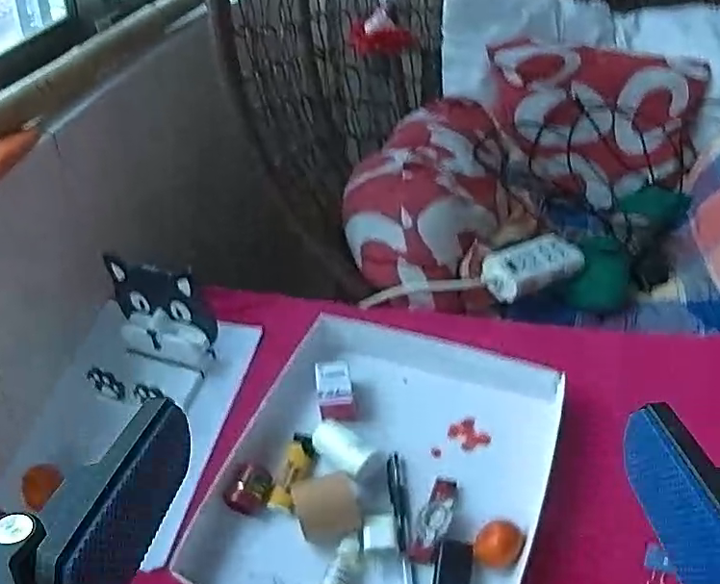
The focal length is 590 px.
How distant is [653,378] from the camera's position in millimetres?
548

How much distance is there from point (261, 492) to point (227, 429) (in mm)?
91

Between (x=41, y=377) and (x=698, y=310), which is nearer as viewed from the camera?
(x=41, y=377)

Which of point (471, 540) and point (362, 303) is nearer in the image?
point (471, 540)

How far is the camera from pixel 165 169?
73.7cm

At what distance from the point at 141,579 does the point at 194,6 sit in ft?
2.517

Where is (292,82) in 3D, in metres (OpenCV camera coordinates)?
(-0.088, -0.263, 0.709)

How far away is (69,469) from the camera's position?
50.4cm

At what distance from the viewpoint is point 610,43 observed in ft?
2.947

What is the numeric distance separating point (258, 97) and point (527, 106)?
45.4 cm

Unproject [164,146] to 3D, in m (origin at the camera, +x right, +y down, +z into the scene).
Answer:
(-0.258, -0.186, 0.727)

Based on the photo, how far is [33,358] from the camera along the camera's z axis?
0.537 meters

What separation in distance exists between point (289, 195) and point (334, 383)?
0.222 m

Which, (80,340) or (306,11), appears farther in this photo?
(306,11)

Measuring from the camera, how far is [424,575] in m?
0.427

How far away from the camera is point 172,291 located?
551 mm

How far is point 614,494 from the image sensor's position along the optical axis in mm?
462
